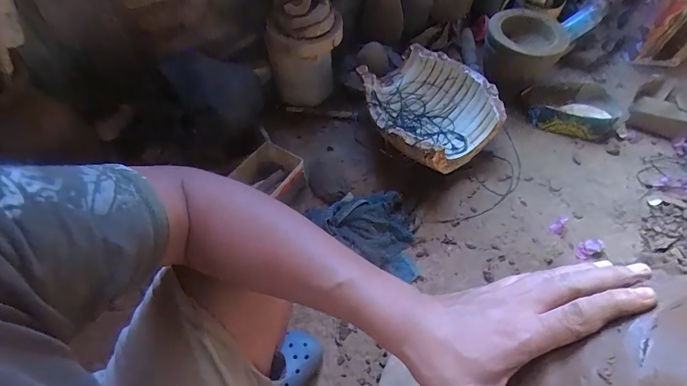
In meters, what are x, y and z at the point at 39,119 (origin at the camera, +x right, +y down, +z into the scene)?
(-0.643, -0.156, 0.809)

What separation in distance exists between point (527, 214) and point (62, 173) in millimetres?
941

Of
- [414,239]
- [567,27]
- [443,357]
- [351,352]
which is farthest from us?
[567,27]

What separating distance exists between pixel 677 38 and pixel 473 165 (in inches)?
30.20

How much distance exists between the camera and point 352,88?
1.093m

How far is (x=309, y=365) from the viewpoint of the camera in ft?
2.369

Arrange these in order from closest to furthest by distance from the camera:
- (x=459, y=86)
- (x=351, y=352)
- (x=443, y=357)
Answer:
(x=443, y=357), (x=351, y=352), (x=459, y=86)

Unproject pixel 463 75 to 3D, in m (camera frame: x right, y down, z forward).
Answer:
(0.316, -0.310, 1.007)

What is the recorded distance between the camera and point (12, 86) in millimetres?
755

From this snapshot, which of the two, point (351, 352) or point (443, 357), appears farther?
point (351, 352)

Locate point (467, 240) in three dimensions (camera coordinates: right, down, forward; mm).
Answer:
(295, 115, 914)

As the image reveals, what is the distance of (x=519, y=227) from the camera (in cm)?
92.4

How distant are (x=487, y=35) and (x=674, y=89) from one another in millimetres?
567

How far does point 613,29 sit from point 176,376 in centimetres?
146.9

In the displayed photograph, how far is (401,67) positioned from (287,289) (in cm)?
86.5

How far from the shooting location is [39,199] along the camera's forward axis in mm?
240

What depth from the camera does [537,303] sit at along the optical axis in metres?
0.279

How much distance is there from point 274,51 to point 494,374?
37.30 inches

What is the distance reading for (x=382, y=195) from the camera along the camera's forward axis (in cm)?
93.8

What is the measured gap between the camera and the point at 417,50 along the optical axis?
40.32 inches

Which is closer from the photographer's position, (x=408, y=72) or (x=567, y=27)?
(x=408, y=72)

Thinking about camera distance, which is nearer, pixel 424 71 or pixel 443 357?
pixel 443 357

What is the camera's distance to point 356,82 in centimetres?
106.9
